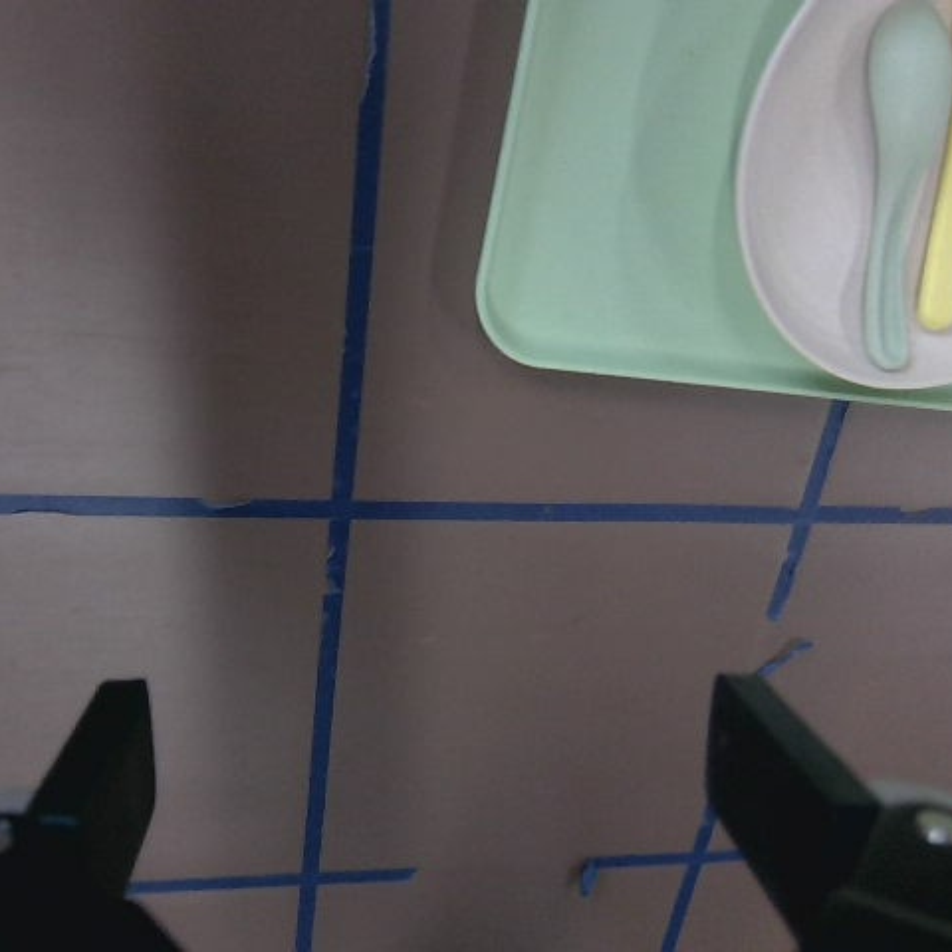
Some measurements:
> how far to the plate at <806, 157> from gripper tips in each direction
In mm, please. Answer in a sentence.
Relative to the gripper's fingertips, the plate at <806, 157> is positioned 172 millimeters to the right, 121 millimeters up and 269 millimeters forward.
